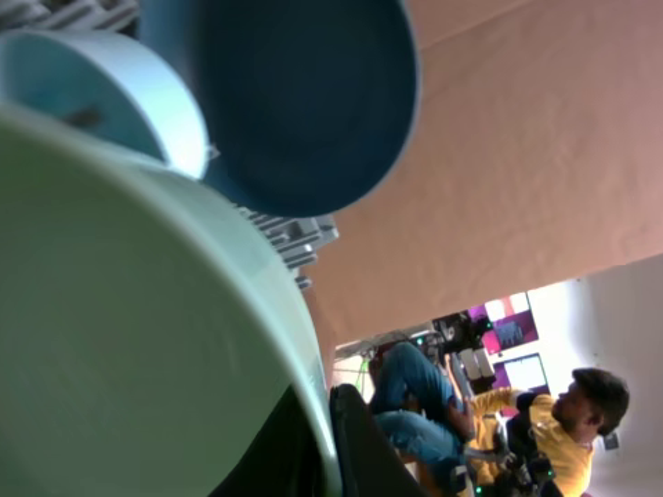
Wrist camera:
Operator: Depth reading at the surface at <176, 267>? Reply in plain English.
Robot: Depth: 10.2 cm.
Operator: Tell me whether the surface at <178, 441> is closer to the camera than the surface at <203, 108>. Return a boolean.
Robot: True
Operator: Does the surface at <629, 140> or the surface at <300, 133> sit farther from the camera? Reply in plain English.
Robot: The surface at <629, 140> sits farther back.
